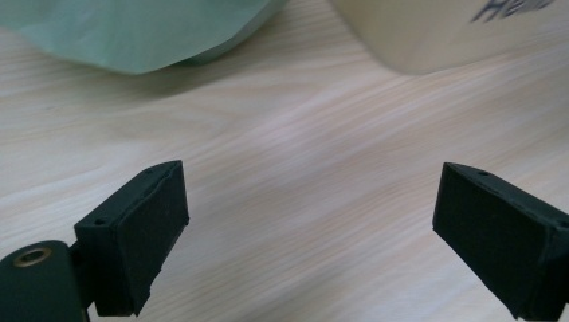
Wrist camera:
Q: How far are the spot at pixel (16,39) and the spot at pixel (533,98) from each other, in mm? Roughly is fine.
A: 339
Q: Is the spot at pixel (110,207) or is the spot at pixel (16,39) the farther one from the camera?
A: spot at pixel (16,39)
Q: Say how far the spot at pixel (149,212) is from the spot at pixel (110,207). (in mm) Roughly is fine.
A: 9
Q: If you measured straight from the spot at pixel (309,244) to the spot at pixel (184,130) with a ruler, what would you get, in mm? Roughly is fine.
A: 88
Q: Can you see whether the spot at pixel (309,244) or the spot at pixel (149,212) is farther from the camera?
A: spot at pixel (309,244)
Q: In this picture, how far from the camera is the spot at pixel (533,98), in mm? Roughly is fine.
A: 206
Q: I'd like the distance from the camera to the spot at pixel (196,169). (in mm) Roughly is fine.
A: 146
